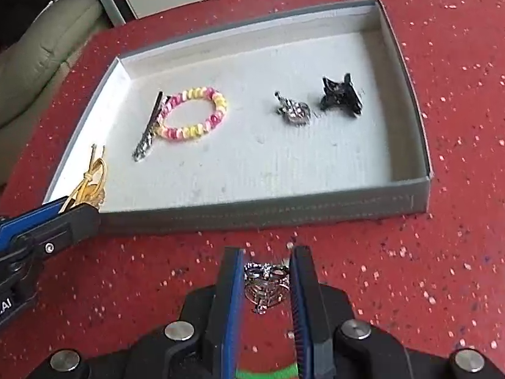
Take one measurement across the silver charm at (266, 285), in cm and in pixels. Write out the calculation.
True size: about 1.6 cm
Edges: (266, 263), (266, 310)
Size in pixels = 310 - 263 = 47 px
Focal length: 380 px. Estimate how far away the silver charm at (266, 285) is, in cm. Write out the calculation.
Depth = focal length * true size / size in pixels = 380 * 1.6 / 47 = 12.9 cm
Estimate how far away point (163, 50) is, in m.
0.385
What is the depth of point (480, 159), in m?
0.227
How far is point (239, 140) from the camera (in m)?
0.297
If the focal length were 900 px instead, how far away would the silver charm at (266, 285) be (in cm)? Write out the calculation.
Depth = focal length * true size / size in pixels = 900 * 1.6 / 47 = 30.6 cm
